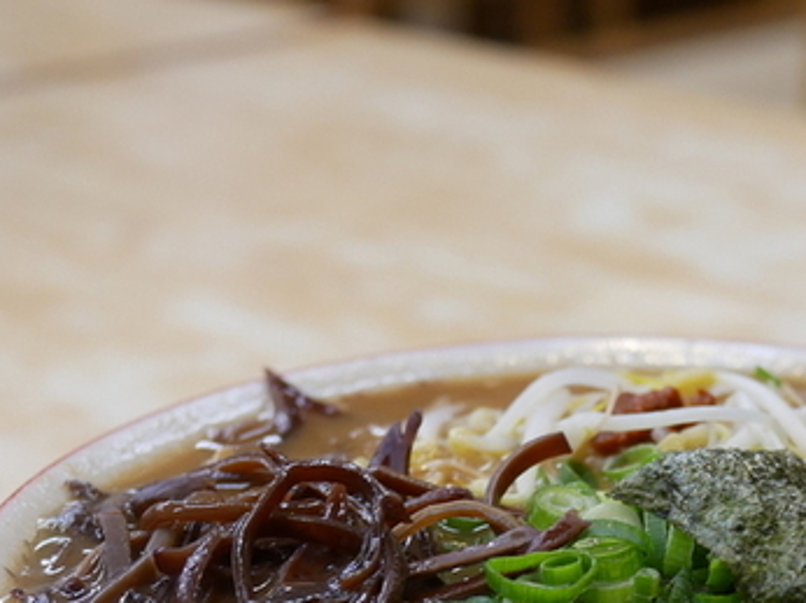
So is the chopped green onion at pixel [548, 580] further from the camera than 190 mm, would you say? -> yep
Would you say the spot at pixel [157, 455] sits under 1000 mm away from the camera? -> yep
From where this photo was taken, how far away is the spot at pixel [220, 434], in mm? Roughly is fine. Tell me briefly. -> 533 mm or so.
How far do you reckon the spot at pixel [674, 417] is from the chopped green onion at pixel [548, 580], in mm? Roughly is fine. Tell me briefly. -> They're about 70 mm apart.
